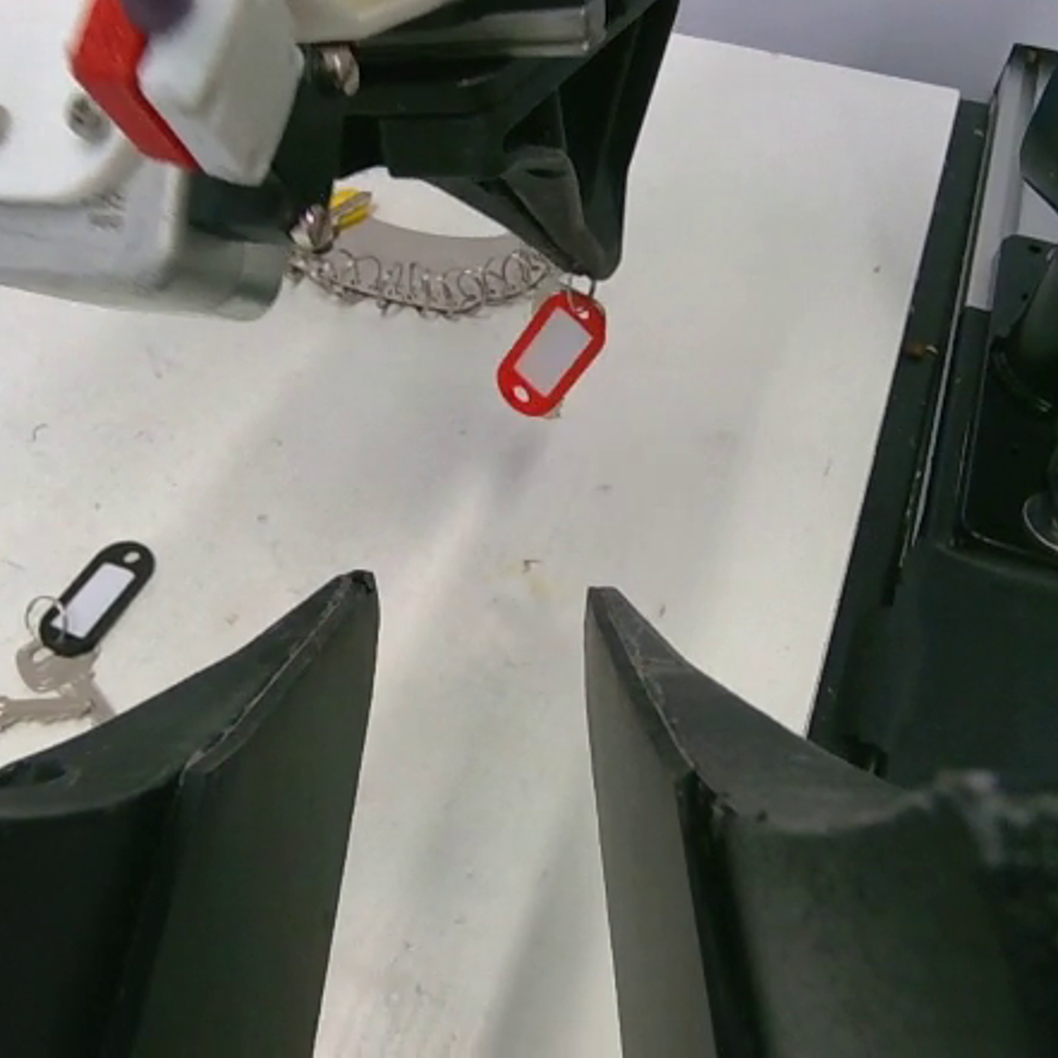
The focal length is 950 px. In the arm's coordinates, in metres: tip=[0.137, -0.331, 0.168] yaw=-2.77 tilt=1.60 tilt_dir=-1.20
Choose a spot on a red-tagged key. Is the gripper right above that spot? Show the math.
Red-tagged key: at (556, 350)
Going straight down, the gripper lands at: (484, 914)
Error right in the picture ≈ 0.018 m
Error up in the picture ≈ 0.136 m
Picture right, in the arm's axes = (cos(yaw), sin(yaw)) = (cos(-2.77), sin(-2.77)) = (-0.932, -0.363)
Picture up, in the arm's axes = (-sin(yaw), cos(yaw)) = (0.363, -0.932)
Move = error right * picture right + error up * picture up = 0.018 * (-0.932, -0.363) + 0.136 * (0.363, -0.932) = (0.033, -0.133) m
New position = tip + move = (0.137, -0.331) + (0.033, -0.133) = (0.170, -0.464) m
Distance to move = sqrt(0.033^2 + (-0.133)^2) = 0.137 m
Lined up (within 0.02 m)? 0.137 >= 0.02, so no
